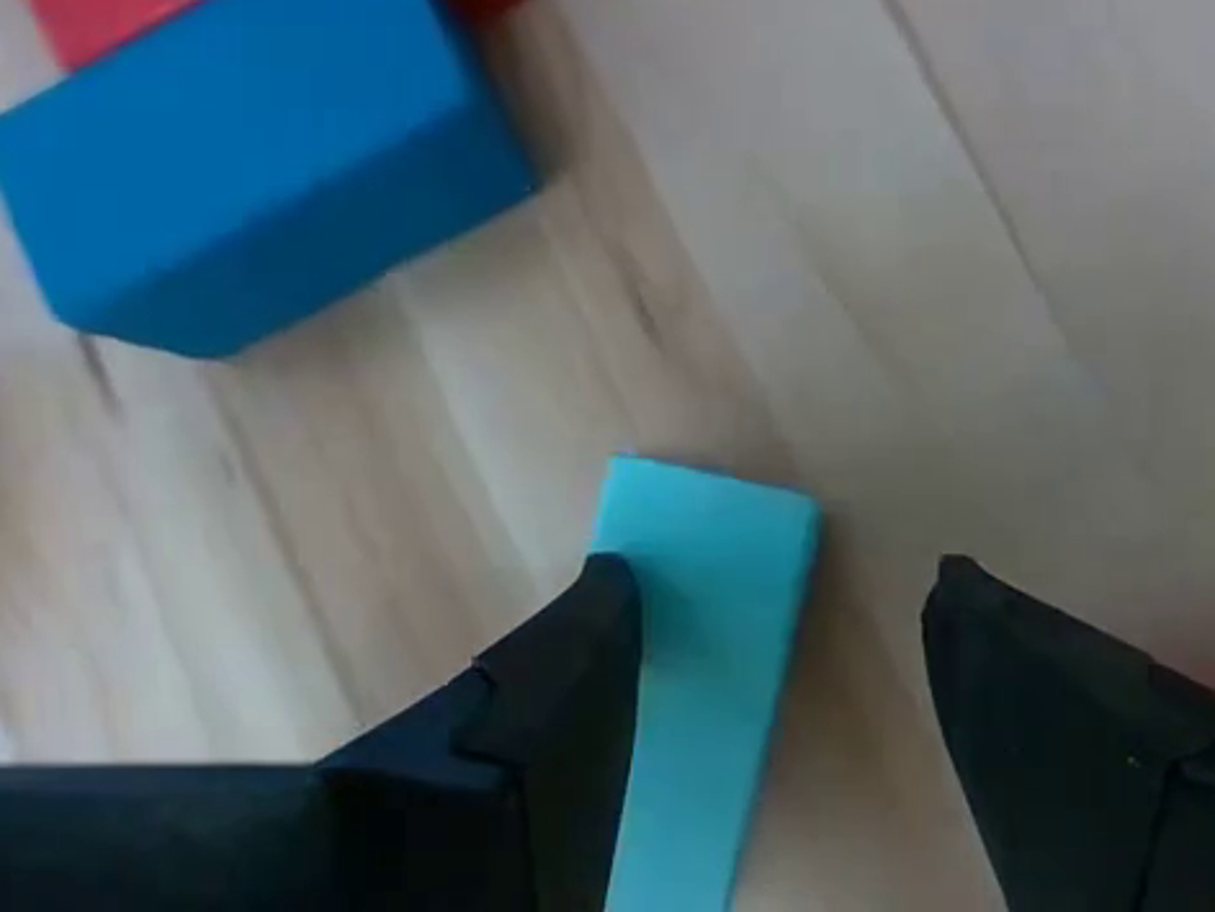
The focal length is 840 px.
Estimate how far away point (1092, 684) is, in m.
0.070
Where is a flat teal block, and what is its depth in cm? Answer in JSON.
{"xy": [701, 627], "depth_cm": 10.7}
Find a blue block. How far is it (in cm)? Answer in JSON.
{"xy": [258, 153], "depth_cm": 10.0}
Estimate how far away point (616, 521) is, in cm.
10.9
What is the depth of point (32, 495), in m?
0.130
